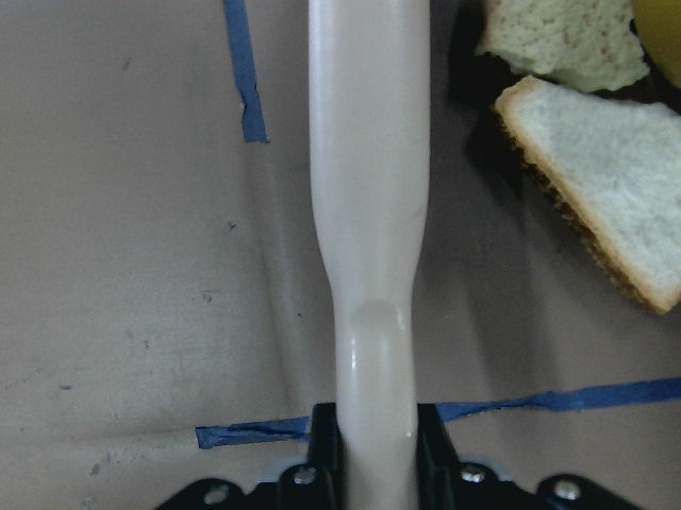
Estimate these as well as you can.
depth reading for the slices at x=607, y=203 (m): 0.193
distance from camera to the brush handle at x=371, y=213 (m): 0.139
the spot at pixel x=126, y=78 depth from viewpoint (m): 0.234
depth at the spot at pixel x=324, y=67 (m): 0.145
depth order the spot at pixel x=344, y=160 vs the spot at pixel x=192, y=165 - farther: spot at pixel x=192, y=165
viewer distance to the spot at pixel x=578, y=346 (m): 0.215
